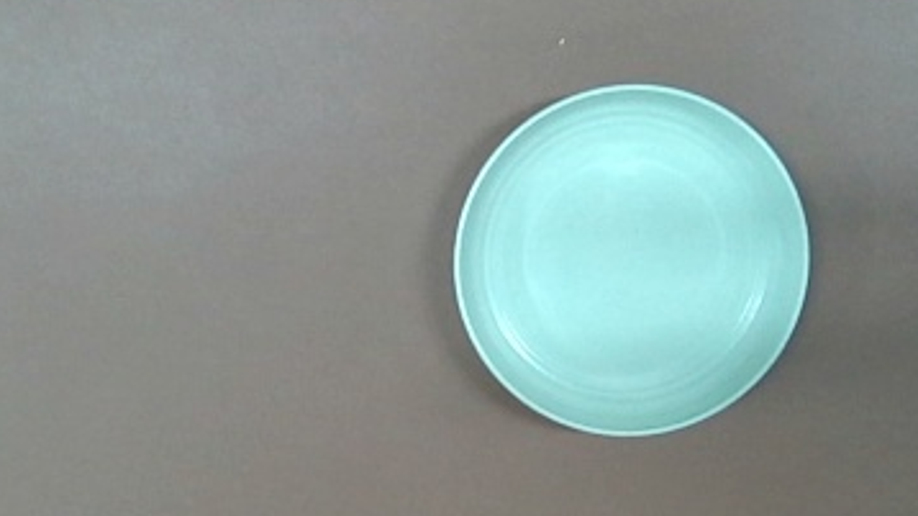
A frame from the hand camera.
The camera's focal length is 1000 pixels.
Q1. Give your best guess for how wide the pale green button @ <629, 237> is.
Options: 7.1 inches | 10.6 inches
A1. 7.1 inches

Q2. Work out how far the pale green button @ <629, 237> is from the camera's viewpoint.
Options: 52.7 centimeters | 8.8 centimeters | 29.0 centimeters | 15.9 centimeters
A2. 52.7 centimeters

